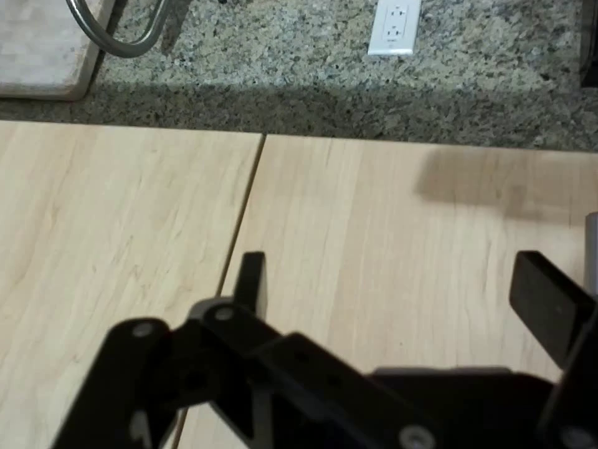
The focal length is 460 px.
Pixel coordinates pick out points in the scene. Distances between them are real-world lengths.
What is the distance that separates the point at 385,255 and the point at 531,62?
524 mm

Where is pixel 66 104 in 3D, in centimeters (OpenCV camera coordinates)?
(-44.7, -23.1, 88.7)

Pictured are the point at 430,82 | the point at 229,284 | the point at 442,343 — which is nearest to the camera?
the point at 442,343

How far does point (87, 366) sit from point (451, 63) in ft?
2.044

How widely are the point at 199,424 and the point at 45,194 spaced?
233 mm

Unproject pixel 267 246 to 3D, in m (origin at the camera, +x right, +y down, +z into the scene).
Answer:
(-0.021, 0.015, 0.302)

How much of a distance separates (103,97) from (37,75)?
0.451 ft

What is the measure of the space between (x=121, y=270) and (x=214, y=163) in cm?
10.1

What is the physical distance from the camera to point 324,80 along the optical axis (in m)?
0.736

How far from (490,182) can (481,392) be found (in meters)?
0.213

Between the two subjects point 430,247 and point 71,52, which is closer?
point 430,247

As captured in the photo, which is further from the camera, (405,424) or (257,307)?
(257,307)

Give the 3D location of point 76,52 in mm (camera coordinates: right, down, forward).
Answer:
(-417, -324, 867)

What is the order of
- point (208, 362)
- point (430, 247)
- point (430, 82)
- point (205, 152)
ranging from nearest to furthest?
point (208, 362) < point (430, 247) < point (205, 152) < point (430, 82)

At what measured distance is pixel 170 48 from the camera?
86.5 centimetres

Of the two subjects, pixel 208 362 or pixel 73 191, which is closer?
pixel 208 362

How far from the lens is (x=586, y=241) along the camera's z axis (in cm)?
22.7

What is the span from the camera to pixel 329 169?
1.027 ft

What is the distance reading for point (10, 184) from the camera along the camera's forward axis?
1.294 feet

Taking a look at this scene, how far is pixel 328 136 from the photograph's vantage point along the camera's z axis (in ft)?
2.274

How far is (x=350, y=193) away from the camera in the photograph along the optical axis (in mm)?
301

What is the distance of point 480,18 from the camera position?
0.696 metres

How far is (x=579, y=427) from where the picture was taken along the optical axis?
7.1 centimetres
